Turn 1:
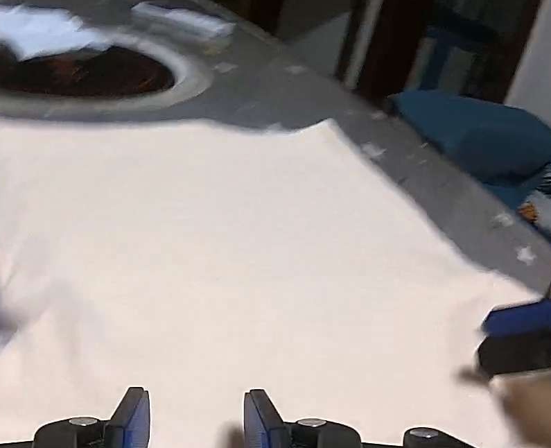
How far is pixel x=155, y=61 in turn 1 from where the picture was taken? 54.5 centimetres.
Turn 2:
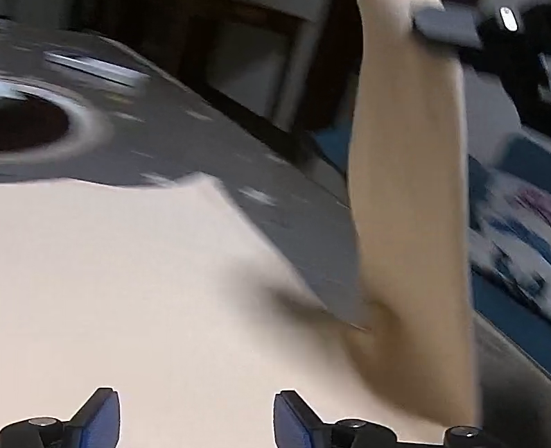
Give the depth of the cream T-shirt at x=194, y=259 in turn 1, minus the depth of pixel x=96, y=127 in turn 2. -27.7 centimetres.
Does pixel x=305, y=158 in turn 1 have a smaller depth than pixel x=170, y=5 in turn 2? Yep.
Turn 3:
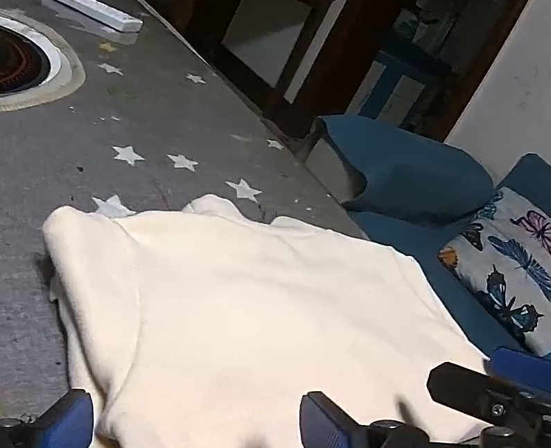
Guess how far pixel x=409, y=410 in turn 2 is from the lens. 26.4 centimetres.
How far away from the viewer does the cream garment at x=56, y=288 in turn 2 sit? 26.3 centimetres.
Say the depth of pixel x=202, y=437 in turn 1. 16.8 centimetres.
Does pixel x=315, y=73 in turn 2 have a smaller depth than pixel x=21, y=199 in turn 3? Nope.
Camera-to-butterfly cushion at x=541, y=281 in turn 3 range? 129.5 centimetres.
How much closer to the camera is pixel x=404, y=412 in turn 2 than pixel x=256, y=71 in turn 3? 263.3 centimetres.
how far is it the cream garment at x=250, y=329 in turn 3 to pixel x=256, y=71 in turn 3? 282.5 centimetres.
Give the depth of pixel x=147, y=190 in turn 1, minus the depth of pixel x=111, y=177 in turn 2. -13.4 centimetres.
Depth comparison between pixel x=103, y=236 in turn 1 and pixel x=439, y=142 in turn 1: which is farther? Pixel x=439, y=142 in turn 1.
